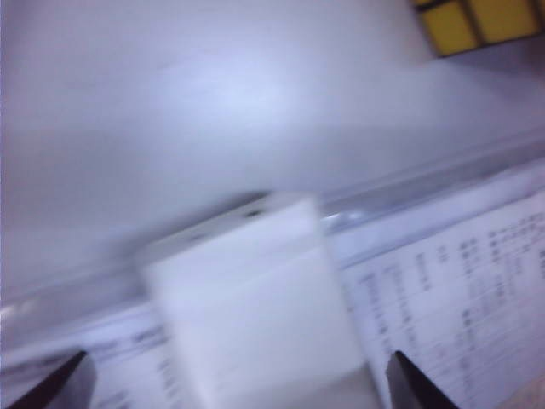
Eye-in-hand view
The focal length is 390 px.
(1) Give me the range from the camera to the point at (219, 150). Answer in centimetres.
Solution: about 11.2 cm
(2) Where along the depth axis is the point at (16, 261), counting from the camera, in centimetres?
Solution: about 9.7 cm
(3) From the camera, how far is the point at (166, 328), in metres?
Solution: about 0.105 m
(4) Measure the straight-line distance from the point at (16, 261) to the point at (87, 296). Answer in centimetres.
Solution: about 1.9 cm
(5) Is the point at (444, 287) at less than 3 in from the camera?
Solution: no
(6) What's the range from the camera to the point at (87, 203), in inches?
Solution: about 4.0 in
